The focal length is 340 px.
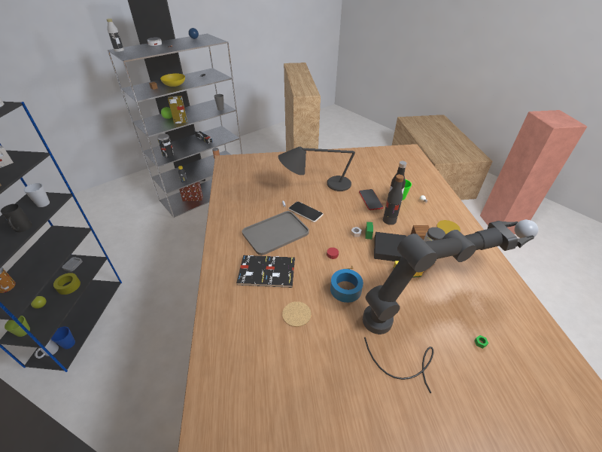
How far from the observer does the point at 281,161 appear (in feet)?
4.95

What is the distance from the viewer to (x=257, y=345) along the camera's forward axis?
1052 mm

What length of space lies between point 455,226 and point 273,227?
79.0 centimetres

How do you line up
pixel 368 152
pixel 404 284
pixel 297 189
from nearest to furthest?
pixel 404 284 → pixel 297 189 → pixel 368 152

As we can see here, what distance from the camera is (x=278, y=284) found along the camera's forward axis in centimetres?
121.5

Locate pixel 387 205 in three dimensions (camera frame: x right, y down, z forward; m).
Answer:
(0.365, -0.088, 1.432)

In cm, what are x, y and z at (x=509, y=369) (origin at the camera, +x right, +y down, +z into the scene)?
(61.8, 42.4, 100.0)

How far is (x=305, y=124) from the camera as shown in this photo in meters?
2.31

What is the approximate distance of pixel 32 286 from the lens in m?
1.61

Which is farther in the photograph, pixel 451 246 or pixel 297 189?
pixel 297 189

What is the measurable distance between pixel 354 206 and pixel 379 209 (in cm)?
11.4

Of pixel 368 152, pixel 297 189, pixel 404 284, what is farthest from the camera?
pixel 368 152

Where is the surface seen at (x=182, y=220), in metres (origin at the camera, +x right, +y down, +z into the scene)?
(-0.956, -0.046, 2.727)

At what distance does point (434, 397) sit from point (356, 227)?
2.275 ft

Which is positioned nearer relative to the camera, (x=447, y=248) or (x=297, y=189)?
(x=447, y=248)

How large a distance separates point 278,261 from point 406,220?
2.018 ft

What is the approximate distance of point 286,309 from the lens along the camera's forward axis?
3.763ft

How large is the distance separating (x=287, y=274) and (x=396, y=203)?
21.41 inches

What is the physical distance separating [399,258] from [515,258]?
5.358 feet

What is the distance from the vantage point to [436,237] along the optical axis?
1.21 metres

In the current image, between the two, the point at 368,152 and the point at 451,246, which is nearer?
the point at 451,246

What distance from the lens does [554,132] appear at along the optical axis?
2.04 meters

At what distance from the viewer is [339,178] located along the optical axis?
5.632ft
